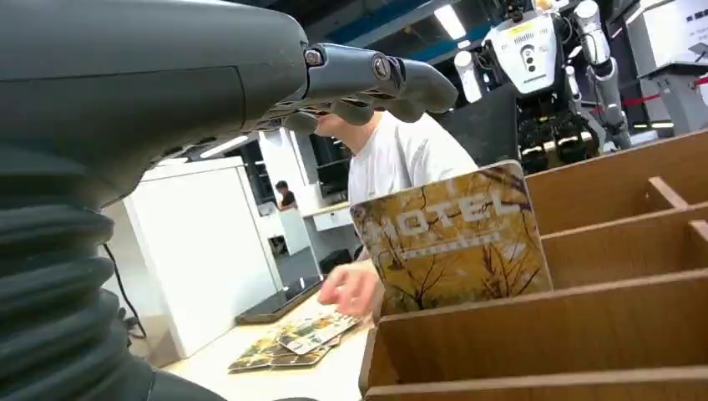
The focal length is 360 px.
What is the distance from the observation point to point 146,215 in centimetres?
46.2

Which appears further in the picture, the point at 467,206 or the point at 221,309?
the point at 221,309

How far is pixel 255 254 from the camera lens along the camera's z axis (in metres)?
0.589

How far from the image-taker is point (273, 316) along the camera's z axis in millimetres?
484

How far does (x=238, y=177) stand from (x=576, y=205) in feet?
1.784

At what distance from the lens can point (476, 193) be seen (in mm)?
93

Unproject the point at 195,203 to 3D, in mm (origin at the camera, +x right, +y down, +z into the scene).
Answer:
(-239, 2, 525)

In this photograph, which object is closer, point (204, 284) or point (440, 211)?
point (440, 211)

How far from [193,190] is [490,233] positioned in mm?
513

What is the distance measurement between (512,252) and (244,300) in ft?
1.699

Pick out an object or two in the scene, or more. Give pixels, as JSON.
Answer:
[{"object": "yellow card", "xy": [455, 238]}]

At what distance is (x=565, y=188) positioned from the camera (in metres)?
0.143

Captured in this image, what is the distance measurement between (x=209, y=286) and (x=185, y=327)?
0.208ft

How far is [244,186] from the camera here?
0.605m

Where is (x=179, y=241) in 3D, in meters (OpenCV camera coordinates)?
(-0.245, 0.055, 0.490)

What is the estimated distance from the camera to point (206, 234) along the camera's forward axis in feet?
1.724

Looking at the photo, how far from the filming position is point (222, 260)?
1.764 ft
